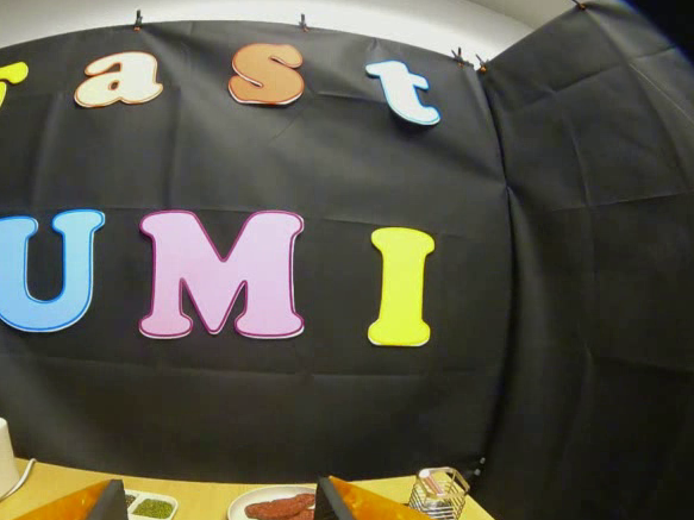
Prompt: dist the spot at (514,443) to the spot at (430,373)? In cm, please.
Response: ~33.8 cm

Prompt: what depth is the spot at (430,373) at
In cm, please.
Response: 86.1 cm.

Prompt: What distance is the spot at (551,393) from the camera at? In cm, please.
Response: Somewhere near 80.9 cm.

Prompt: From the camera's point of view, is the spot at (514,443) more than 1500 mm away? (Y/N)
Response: N

